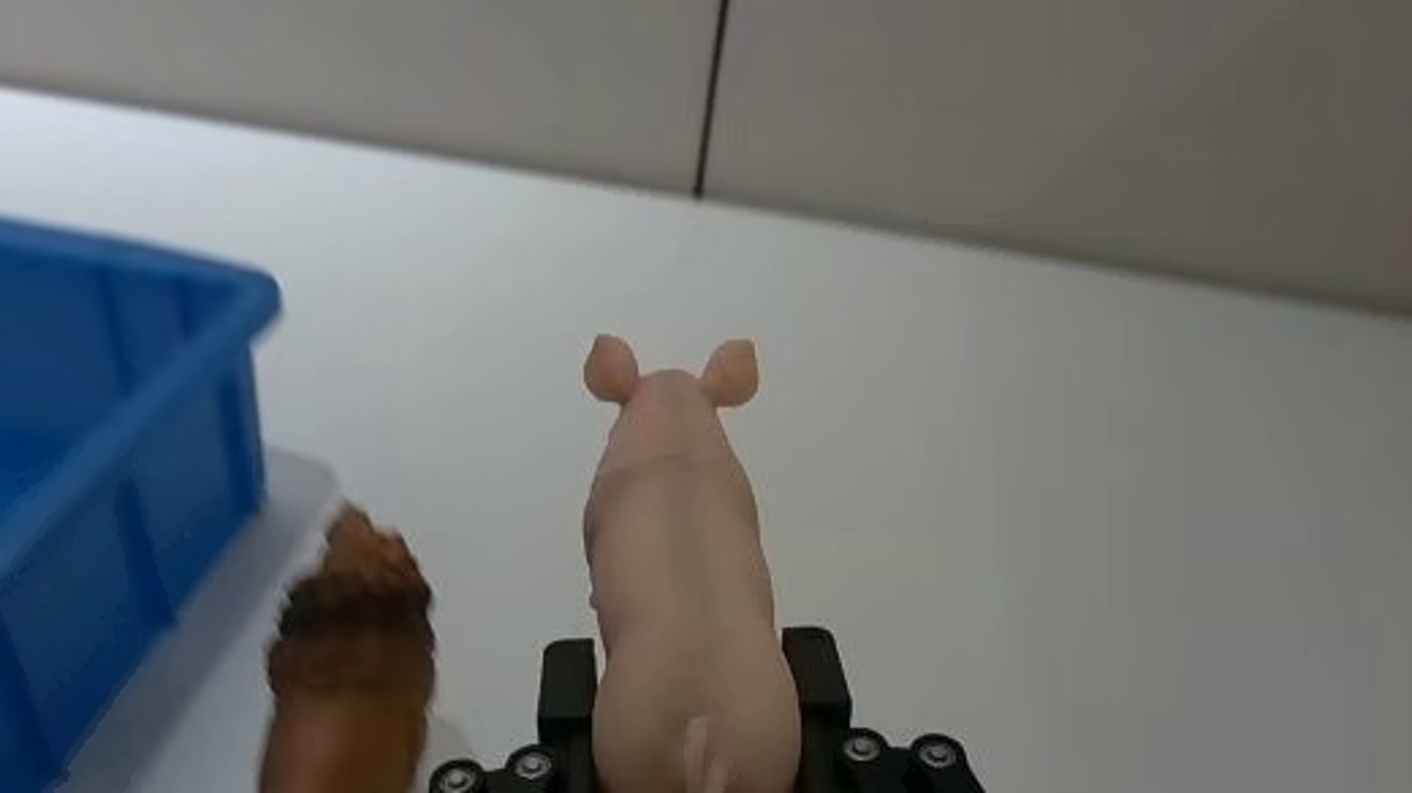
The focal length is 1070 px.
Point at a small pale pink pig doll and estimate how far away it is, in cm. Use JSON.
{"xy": [696, 699], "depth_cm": 15.1}
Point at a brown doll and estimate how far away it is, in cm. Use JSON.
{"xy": [351, 653], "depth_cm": 20.8}
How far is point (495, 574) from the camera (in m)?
0.312
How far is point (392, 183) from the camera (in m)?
0.511
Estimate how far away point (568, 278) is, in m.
0.455
